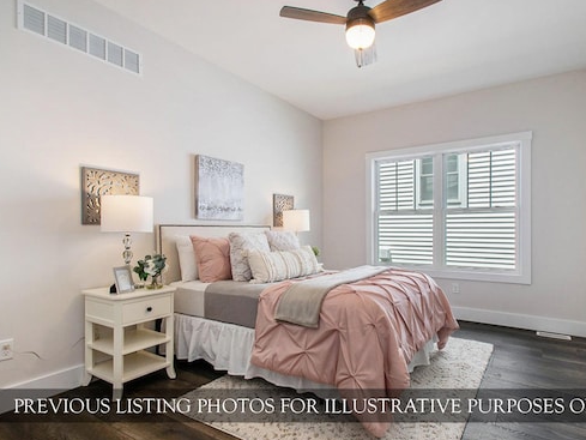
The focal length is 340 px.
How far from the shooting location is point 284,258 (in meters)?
3.12

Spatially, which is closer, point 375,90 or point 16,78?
point 16,78

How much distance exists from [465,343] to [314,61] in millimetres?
3251

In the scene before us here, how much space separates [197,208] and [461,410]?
2.82m

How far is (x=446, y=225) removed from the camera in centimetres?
438

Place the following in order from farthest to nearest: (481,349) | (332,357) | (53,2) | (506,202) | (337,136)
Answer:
1. (337,136)
2. (506,202)
3. (481,349)
4. (53,2)
5. (332,357)

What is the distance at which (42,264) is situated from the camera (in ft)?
8.14

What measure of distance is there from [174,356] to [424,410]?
81.1 inches

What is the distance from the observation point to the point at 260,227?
4.32 meters

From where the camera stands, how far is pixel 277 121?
4578mm

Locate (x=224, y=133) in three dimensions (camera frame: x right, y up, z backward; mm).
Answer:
(-750, 966, -3849)

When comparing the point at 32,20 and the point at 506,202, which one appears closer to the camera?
the point at 32,20

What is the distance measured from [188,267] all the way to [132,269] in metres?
0.50

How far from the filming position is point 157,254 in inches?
120

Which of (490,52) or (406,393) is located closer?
(406,393)

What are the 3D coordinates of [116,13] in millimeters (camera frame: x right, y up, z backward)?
(-1431, 1690, -2871)

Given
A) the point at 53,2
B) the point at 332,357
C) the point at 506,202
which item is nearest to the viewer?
the point at 332,357

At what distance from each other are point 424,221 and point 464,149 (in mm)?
1059

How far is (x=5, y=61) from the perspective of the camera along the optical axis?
231 centimetres

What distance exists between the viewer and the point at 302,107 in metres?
4.92

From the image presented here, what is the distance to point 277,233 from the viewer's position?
3.65m

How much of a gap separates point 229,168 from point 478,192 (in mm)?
3077

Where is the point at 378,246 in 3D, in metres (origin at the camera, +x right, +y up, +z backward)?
(1.27, -0.39, -4.98)
